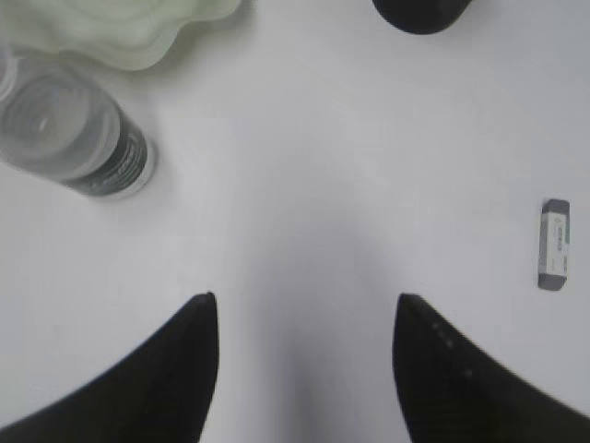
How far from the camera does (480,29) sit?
35.2cm

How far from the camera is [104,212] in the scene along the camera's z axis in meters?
0.31

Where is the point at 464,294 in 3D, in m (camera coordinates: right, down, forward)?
(0.119, 0.063, 0.321)

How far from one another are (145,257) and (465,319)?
22.5cm

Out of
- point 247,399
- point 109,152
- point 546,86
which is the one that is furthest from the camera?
point 546,86

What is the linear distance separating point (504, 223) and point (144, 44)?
0.939 ft

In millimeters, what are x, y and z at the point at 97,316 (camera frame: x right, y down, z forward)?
(-131, 73, 303)

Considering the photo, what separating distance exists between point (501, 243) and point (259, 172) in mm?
182

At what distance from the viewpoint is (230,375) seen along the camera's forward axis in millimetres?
302

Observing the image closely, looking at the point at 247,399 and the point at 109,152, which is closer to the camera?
the point at 109,152

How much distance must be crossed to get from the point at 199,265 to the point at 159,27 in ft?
0.56

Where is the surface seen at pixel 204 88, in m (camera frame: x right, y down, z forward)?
(-0.066, -0.085, 0.331)

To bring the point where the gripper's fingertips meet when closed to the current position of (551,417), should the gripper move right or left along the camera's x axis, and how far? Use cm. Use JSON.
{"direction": "right", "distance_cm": 3.5}

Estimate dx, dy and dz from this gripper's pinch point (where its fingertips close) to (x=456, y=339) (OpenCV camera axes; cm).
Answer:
(3.0, -0.8, -2.6)

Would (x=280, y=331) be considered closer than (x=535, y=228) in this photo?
Yes

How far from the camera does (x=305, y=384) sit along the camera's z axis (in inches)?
12.00

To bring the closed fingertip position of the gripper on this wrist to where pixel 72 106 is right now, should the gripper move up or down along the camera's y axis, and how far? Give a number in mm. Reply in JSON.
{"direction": "up", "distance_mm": 79}

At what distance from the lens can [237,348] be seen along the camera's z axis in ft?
1.00

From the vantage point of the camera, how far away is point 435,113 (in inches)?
13.39

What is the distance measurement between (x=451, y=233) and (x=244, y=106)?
0.576ft

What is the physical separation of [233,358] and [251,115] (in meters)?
0.17

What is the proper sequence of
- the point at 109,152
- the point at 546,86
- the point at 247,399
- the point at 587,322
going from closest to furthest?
1. the point at 109,152
2. the point at 247,399
3. the point at 587,322
4. the point at 546,86

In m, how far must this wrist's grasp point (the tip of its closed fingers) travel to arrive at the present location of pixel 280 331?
0.20

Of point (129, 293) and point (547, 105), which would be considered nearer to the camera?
point (129, 293)

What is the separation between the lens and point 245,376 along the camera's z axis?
0.993 feet

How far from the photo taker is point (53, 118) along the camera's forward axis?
20.1cm

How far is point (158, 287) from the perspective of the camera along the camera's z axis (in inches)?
12.12
